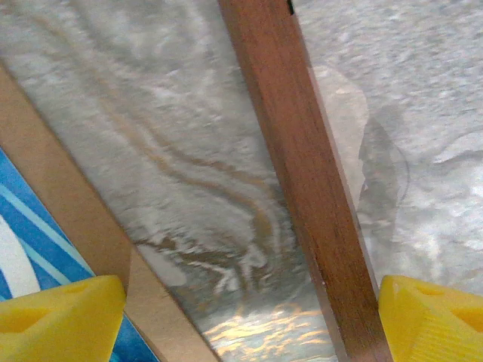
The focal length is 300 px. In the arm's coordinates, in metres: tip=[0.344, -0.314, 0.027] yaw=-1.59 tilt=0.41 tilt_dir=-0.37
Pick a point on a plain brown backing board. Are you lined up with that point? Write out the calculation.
Plain brown backing board: pixel (32, 147)
Going straight down, the gripper lands at: (245, 281)
Error right in the picture: about -0.064 m
Error up in the picture: about 0.046 m
Picture right, in the arm's axes = (cos(yaw), sin(yaw)) = (cos(-1.59), sin(-1.59)) = (-0.019, -1.000)
Picture up, in the arm's axes = (-sin(yaw), cos(yaw)) = (1.000, -0.019)
Move = error right * picture right + error up * picture up = -0.064 * (-0.019, -1.000) + 0.046 * (1.000, -0.019) = (0.047, 0.063) m
Goal = tip + move = (0.344, -0.314) + (0.047, 0.063) = (0.391, -0.251) m
Length of the move = sqrt(0.047^2 + 0.063^2) = 0.079 m
Lined up (within 0.02 m)? 0.079 >= 0.02, so no
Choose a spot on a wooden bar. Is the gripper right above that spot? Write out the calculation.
Wooden bar: pixel (267, 41)
Going straight down, the gripper lands at: (245, 281)
Error right in the picture: about 0.006 m
Error up in the picture: about 0.076 m
Picture right, in the arm's axes = (cos(yaw), sin(yaw)) = (cos(-1.59), sin(-1.59)) = (-0.019, -1.000)
Picture up, in the arm's axes = (-sin(yaw), cos(yaw)) = (1.000, -0.019)
Move = error right * picture right + error up * picture up = 0.006 * (-0.019, -1.000) + 0.076 * (1.000, -0.019) = (0.076, -0.007) m
Goal = tip + move = (0.344, -0.314) + (0.076, -0.007) = (0.420, -0.321) m
Length of the move = sqrt(0.076^2 + (-0.007)^2) = 0.076 m
Lined up (within 0.02 m)? 0.076 >= 0.02, so no
